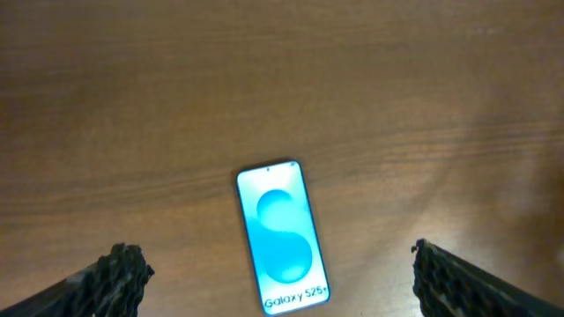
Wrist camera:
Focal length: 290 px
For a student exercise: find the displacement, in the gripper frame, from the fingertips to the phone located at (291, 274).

0.9 cm to the right, 17.4 cm down and 15.0 cm forward, relative to the hand.

